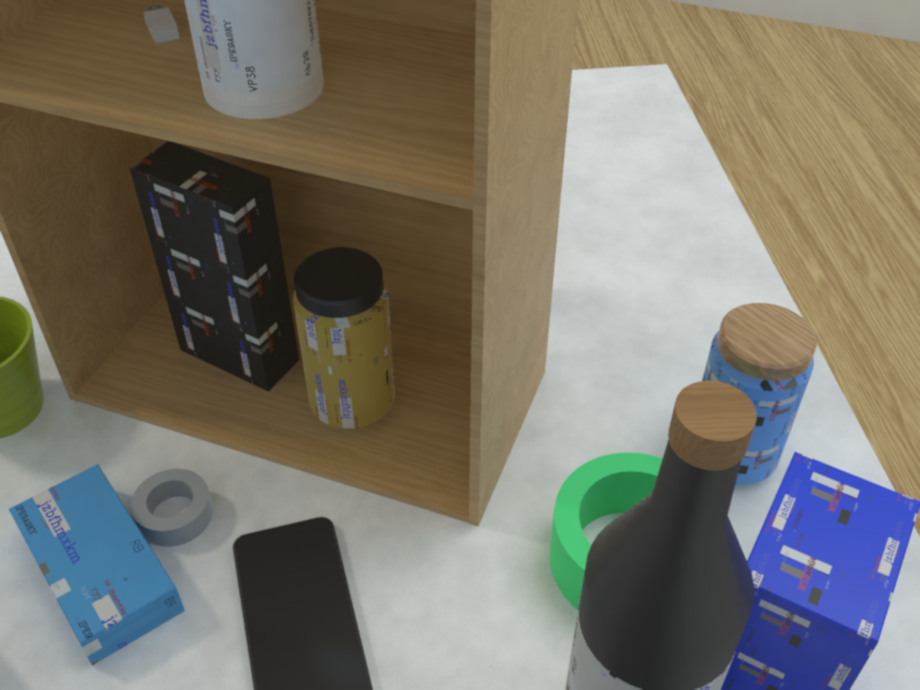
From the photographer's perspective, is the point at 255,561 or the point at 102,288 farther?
the point at 102,288

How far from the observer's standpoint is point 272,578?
25.80 inches

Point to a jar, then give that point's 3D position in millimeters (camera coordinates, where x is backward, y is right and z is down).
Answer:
[345, 336], at (-672, -77, -6)

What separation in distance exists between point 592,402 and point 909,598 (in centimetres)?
25.8

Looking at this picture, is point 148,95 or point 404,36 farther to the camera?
point 404,36

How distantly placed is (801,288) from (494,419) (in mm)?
1709

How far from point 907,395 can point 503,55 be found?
5.752 feet

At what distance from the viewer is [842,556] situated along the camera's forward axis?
0.50 meters

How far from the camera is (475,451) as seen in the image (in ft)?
2.09

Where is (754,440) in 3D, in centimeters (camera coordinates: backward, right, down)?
(-67.8, 20.0, 6.5)

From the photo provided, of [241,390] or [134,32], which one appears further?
[241,390]

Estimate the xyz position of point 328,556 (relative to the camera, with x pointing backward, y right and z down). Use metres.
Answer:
(-0.667, -0.088, 0.142)

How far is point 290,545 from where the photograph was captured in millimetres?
673

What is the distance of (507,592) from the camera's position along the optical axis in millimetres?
657

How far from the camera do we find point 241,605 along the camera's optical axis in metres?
0.64

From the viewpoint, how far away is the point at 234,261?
685 mm

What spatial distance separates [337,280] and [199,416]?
0.17m

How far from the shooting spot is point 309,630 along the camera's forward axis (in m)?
0.63
